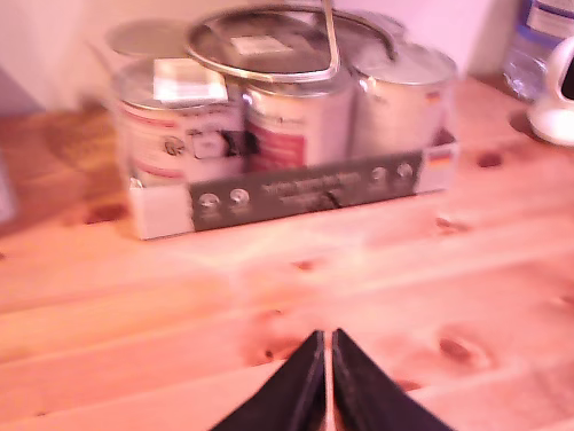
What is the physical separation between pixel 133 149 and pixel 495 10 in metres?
0.569

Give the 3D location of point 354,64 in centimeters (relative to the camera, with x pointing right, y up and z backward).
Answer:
(6.3, 14.0, -48.7)

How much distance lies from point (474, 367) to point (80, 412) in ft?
0.893

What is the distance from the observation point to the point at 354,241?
49.0 cm

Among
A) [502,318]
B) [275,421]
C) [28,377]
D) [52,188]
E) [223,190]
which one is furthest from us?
[52,188]

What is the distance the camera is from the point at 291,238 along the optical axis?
491 millimetres

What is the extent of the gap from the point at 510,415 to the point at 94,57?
594 millimetres

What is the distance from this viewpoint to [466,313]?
418 millimetres

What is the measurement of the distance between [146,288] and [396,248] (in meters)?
0.226

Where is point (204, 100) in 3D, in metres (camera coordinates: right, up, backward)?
(-0.066, 0.093, -0.425)

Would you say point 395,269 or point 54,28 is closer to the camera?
point 395,269

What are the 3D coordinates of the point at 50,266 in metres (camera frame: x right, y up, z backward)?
(-0.201, -0.044, -0.451)

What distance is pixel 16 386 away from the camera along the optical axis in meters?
0.353

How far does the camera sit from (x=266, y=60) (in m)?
0.459

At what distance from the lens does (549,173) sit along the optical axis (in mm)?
598

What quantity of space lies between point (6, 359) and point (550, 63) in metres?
0.628

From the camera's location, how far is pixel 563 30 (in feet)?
2.190

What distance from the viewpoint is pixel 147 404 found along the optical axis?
344 mm

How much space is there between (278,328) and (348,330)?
0.054 metres

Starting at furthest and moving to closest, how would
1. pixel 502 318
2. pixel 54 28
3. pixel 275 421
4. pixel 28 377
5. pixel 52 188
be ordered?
pixel 54 28
pixel 52 188
pixel 502 318
pixel 28 377
pixel 275 421

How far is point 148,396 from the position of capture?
349 mm

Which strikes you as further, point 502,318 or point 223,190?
point 223,190
